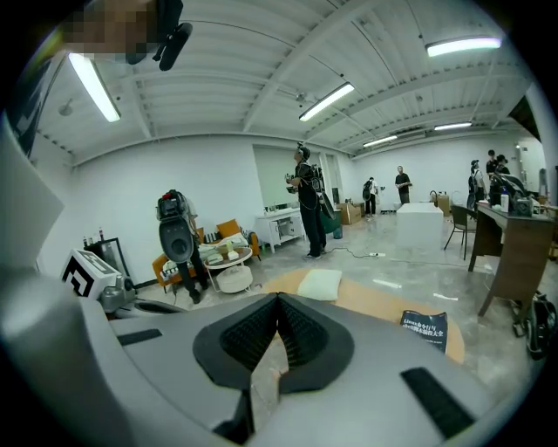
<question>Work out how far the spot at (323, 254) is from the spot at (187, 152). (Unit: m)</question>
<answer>~3.243 m</answer>
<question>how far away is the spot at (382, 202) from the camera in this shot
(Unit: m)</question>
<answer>~4.434 m</answer>
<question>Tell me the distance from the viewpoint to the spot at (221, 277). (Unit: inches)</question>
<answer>~60.6 in</answer>
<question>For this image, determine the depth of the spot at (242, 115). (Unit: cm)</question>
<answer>~211.5 cm</answer>
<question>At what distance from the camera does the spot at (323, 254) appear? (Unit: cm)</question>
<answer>~216.0 cm</answer>
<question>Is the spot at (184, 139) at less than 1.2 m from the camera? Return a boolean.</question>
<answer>False</answer>
